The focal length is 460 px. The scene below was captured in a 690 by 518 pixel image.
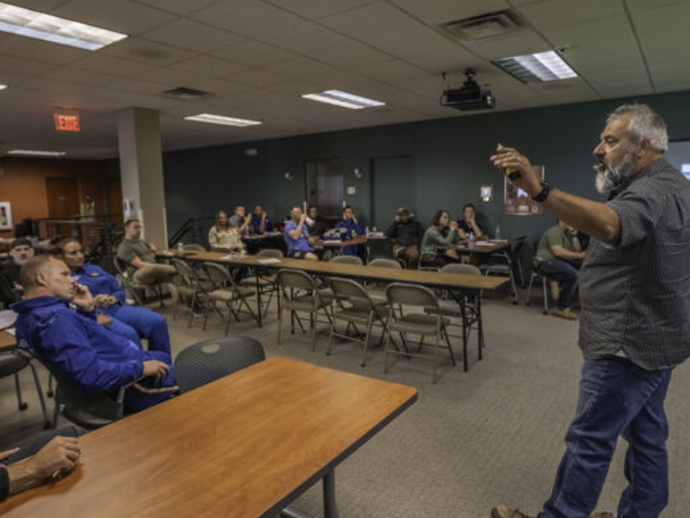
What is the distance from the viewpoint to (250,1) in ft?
10.9

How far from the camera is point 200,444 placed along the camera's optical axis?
138 centimetres

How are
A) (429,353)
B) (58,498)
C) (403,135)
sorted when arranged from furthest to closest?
(403,135), (429,353), (58,498)

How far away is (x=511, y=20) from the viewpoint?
3.73m

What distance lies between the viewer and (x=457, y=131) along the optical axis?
8621 millimetres

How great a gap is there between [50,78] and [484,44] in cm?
475

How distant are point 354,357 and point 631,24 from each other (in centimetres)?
385

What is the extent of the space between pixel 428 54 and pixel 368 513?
4179mm

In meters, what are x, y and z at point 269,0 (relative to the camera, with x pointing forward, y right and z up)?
(3.29, -0.54, 1.85)

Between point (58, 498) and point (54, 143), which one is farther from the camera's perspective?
point (54, 143)

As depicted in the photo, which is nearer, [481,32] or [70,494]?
[70,494]

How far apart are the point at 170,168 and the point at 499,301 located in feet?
36.6

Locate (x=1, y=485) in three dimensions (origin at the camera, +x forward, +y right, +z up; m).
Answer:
(1.14, -0.84, -0.56)

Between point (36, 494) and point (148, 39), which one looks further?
point (148, 39)

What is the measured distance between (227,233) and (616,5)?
246 inches

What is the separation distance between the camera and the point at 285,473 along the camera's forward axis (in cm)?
123

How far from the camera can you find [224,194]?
503 inches

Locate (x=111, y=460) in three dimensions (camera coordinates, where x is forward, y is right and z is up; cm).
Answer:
(130, -65, -56)

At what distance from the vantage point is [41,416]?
3.42 m

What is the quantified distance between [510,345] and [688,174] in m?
4.42

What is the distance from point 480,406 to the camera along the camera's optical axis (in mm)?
3391

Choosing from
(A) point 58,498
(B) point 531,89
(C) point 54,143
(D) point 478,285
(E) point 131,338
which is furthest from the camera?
(C) point 54,143

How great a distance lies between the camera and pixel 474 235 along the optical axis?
806 centimetres
